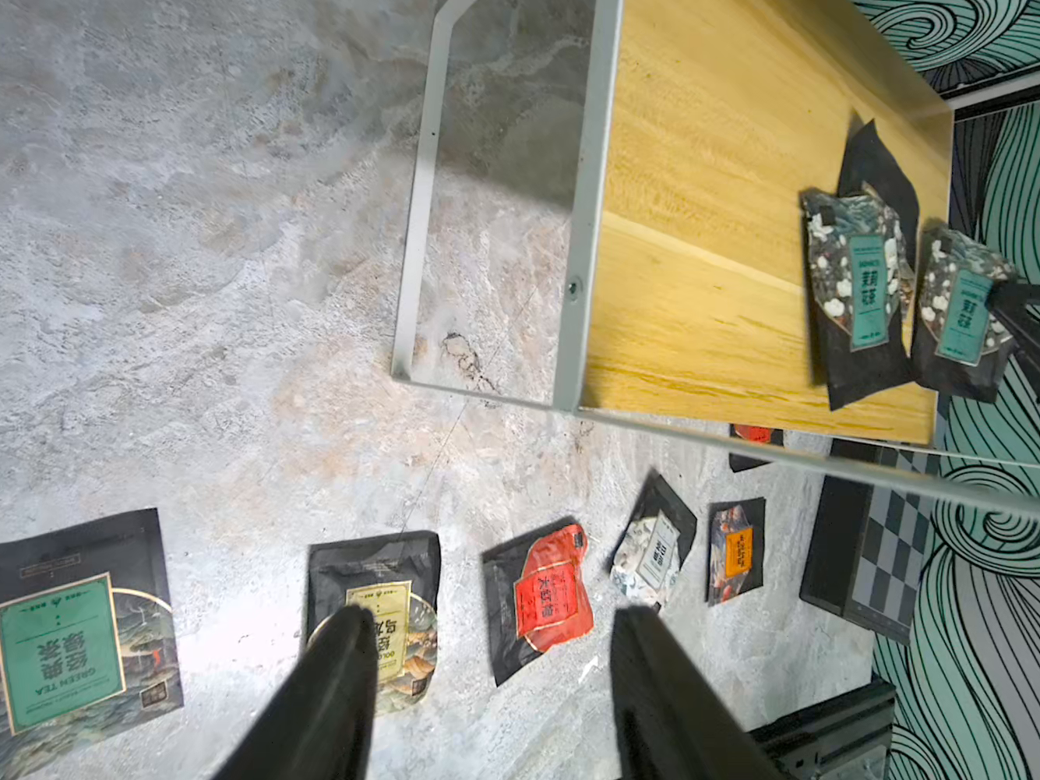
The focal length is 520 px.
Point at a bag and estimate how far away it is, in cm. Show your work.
Location: (64, 598)
Endpoints: (28, 538), (71, 749)
Apparent size = sqrt((71 - 28)^2 + (749 - 538)^2) = 215 px
Real size: about 8.8 cm
Depth = focal length * real size / apparent size = 520 * 8.8 / 215 = 21.3 cm
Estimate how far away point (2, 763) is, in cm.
21.1
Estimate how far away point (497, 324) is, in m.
0.338
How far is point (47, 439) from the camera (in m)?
0.219
